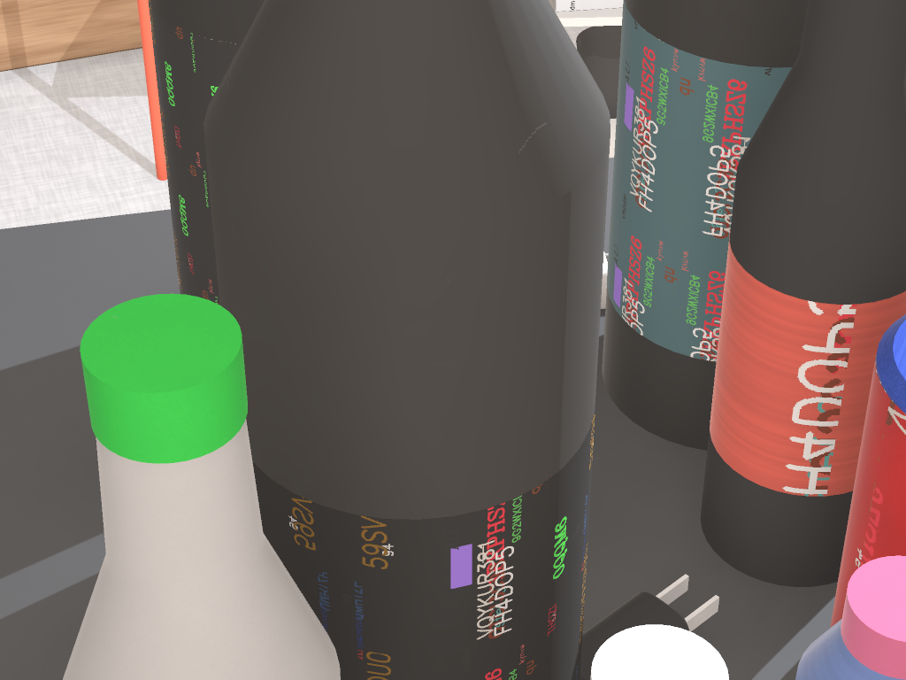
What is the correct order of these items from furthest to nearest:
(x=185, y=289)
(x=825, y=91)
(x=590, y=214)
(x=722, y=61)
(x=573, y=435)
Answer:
(x=185, y=289) → (x=722, y=61) → (x=825, y=91) → (x=573, y=435) → (x=590, y=214)

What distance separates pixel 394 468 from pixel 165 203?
2040mm

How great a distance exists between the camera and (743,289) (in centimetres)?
58.4

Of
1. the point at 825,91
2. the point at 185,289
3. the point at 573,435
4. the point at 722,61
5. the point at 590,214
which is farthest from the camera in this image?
the point at 185,289

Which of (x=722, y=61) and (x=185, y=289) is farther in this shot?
(x=185, y=289)

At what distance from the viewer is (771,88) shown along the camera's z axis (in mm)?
599

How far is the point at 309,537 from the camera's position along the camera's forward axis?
45.0cm

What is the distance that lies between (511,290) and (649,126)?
23.5cm

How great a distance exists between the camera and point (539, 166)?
397 mm

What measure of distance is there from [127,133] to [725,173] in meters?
2.016

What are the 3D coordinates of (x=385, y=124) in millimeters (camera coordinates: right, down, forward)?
(-13, -42, 386)

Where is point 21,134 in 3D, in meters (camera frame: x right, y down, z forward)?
(-0.562, -0.268, 2.557)

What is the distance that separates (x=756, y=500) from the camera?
62.2 cm

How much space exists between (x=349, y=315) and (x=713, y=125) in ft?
0.783

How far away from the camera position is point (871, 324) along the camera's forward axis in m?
0.573

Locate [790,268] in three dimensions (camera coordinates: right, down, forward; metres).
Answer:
(0.097, -0.021, 0.565)

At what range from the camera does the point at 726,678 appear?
16.79 inches

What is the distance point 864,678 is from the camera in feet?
1.593

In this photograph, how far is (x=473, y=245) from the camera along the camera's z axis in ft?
1.295

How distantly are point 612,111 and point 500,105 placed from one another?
2.186m

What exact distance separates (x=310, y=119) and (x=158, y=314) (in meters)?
0.051

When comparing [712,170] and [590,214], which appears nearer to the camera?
[590,214]
